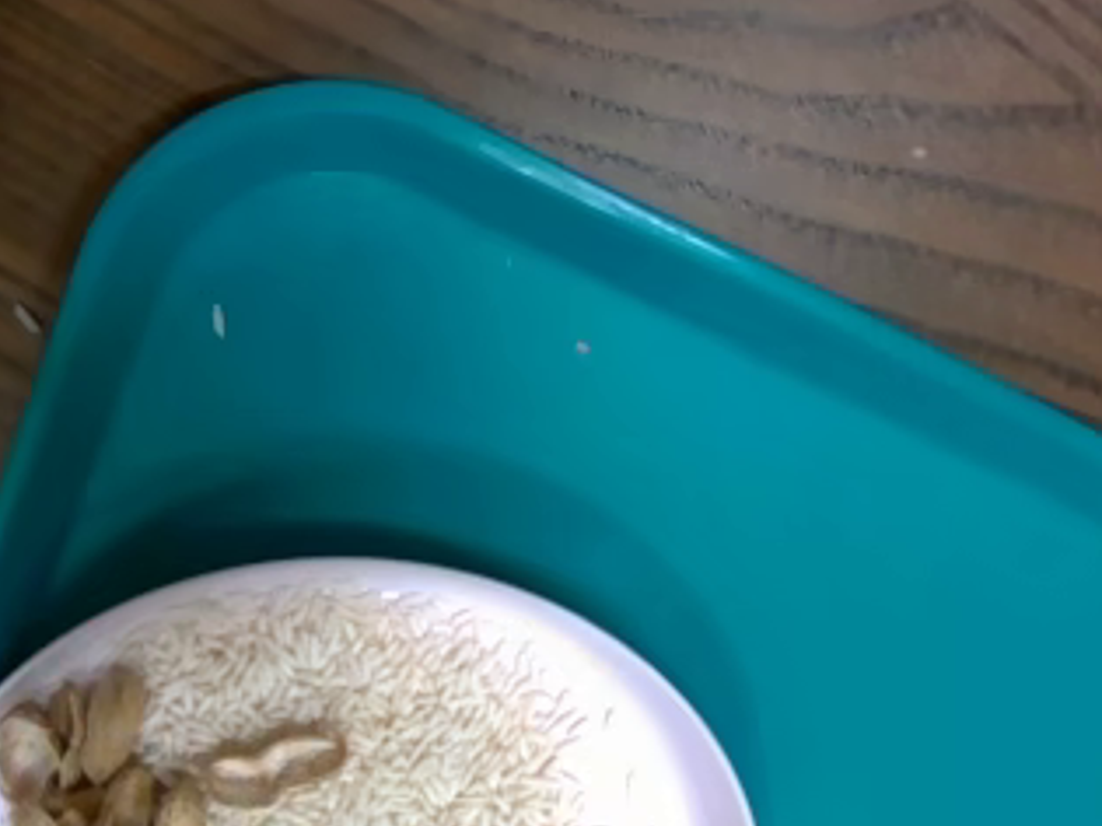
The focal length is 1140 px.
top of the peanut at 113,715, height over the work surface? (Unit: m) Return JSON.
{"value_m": 0.019}

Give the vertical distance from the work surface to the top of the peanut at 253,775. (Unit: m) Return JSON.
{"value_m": 0.022}

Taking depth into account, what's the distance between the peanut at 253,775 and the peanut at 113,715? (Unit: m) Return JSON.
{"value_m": 0.030}

